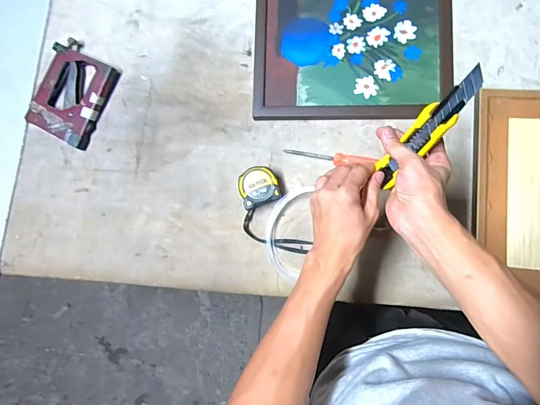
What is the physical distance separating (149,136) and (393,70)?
458mm

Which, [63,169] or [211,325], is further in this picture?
[211,325]

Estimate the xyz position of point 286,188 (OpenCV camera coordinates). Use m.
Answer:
(0.029, -0.024, 0.623)

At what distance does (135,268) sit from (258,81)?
40.1cm

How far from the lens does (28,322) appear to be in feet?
4.93

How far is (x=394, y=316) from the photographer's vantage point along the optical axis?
54.1 centimetres

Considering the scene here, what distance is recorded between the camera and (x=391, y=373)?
397 mm

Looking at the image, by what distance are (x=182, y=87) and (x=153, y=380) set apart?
1.18m

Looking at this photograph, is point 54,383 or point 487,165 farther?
point 54,383

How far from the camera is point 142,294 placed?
1.43m

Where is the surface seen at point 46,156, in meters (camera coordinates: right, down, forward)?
(-0.429, -0.088, 0.693)

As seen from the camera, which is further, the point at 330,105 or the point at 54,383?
the point at 54,383

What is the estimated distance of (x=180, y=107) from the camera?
67.2 cm

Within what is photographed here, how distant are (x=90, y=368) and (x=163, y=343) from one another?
33.4 centimetres

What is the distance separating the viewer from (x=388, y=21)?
2.016ft

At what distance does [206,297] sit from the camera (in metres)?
1.37

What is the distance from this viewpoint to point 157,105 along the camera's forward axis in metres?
0.68

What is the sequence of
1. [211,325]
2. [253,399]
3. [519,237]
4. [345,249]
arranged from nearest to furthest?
1. [253,399]
2. [345,249]
3. [519,237]
4. [211,325]

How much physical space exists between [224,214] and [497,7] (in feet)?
1.96

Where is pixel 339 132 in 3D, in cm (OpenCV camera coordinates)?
(12.3, -12.4, 62.5)

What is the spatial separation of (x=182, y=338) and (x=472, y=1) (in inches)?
52.84

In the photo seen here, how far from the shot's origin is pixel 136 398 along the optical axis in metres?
1.38

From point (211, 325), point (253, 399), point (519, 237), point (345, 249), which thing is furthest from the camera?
point (211, 325)
